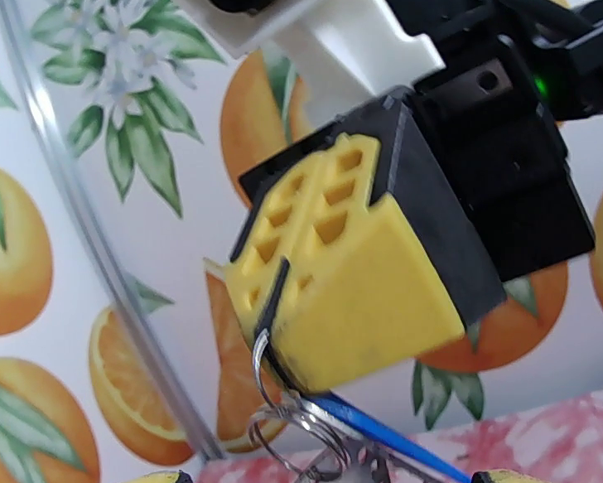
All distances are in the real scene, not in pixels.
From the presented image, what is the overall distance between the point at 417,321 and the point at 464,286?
0.019 m

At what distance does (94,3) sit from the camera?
2.394ft

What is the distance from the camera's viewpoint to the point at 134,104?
2.501 ft

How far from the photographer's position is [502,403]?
73.5 cm

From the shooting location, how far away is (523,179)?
14.8 centimetres

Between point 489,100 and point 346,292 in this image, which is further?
point 489,100

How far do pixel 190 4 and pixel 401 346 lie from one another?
0.366 feet

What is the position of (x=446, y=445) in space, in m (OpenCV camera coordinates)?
(0.189, 0.270, 0.687)

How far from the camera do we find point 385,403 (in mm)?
794

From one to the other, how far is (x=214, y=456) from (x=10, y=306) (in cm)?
43.9

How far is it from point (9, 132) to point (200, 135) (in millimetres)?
307

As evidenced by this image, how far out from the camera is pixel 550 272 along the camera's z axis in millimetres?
654

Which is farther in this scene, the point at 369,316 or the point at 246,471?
the point at 246,471

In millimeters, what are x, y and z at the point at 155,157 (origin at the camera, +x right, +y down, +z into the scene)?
(-210, -118, 779)

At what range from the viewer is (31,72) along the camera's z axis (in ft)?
2.572

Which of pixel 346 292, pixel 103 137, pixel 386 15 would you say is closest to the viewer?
pixel 346 292

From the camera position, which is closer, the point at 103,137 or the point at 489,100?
the point at 489,100

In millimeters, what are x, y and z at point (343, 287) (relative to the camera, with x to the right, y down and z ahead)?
(8, 9, 108)

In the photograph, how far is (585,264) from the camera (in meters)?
0.637

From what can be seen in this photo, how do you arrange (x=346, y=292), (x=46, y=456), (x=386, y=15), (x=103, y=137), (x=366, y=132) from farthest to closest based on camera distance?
1. (x=103, y=137)
2. (x=46, y=456)
3. (x=386, y=15)
4. (x=366, y=132)
5. (x=346, y=292)

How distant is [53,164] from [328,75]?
75.4 cm

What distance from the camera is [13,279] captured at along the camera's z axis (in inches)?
27.41

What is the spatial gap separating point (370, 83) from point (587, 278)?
1.927 ft
